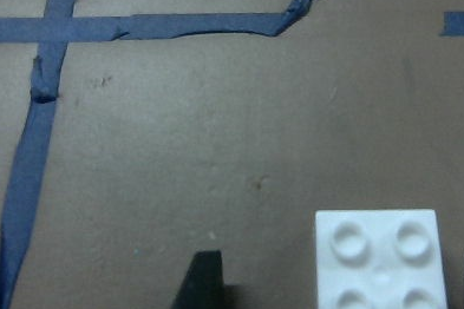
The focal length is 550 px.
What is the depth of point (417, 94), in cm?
18.4
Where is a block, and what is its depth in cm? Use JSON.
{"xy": [383, 295], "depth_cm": 13.7}
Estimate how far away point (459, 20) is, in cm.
19.7
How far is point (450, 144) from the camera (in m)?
0.18
